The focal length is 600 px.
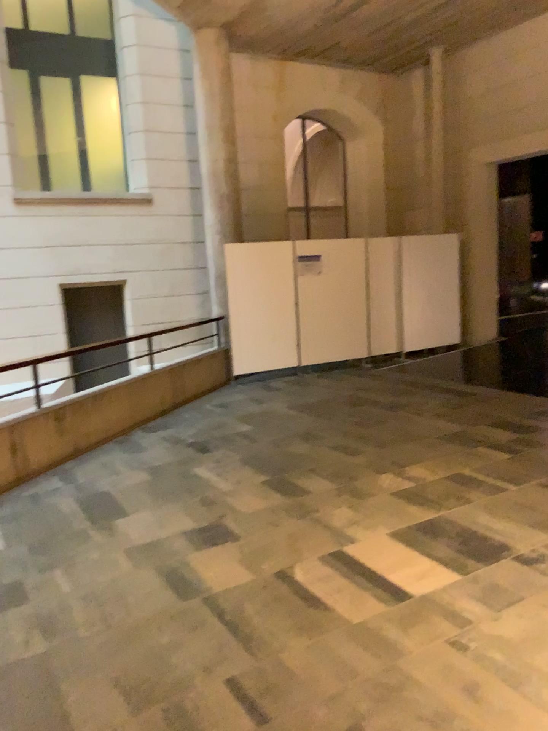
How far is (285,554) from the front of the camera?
3.33m

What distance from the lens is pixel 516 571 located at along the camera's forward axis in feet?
9.90

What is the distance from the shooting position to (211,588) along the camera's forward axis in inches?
119

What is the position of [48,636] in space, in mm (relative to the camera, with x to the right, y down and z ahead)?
(-1013, 1221, 2699)

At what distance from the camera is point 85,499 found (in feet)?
14.1

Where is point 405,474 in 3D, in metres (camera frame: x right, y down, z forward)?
(0.95, 0.81, 4.41)

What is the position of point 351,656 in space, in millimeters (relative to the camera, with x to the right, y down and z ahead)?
(305, 1178, 2426)

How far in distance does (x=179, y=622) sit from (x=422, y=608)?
110 cm

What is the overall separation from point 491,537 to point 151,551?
6.31 ft

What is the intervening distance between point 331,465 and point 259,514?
3.28 feet

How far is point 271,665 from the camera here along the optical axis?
2404mm

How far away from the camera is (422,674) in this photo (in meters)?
2.31

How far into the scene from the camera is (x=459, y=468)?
14.6 feet

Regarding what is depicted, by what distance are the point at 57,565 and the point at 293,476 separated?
5.93 ft

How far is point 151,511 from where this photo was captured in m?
4.03

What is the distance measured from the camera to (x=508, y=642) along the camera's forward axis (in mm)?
2465
